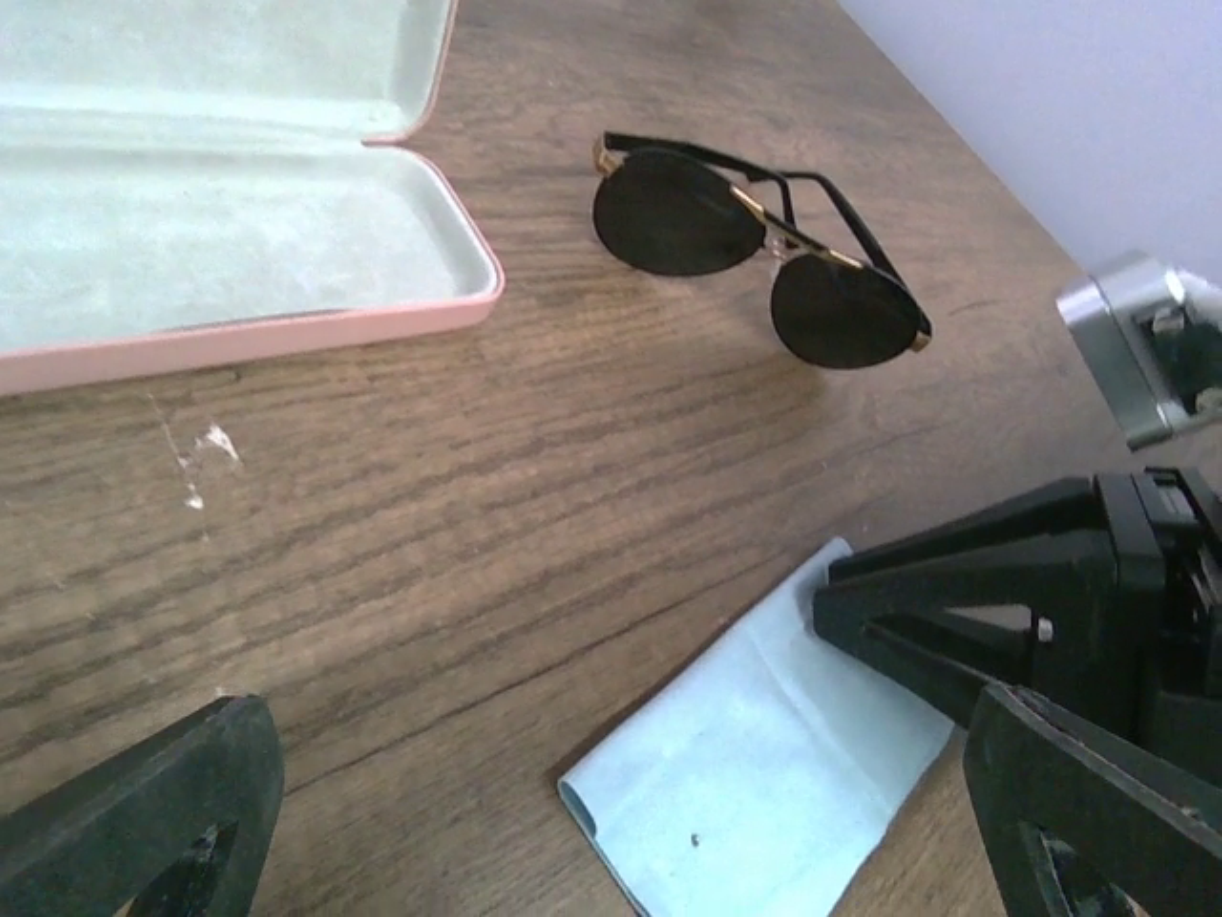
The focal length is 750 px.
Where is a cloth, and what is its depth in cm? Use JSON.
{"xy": [739, 797], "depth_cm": 19.2}
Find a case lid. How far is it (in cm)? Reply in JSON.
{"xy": [337, 67], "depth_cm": 22.5}
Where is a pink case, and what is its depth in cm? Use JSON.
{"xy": [218, 199], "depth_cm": 21.4}
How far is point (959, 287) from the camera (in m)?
0.44
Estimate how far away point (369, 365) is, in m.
0.21
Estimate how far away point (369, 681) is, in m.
0.17
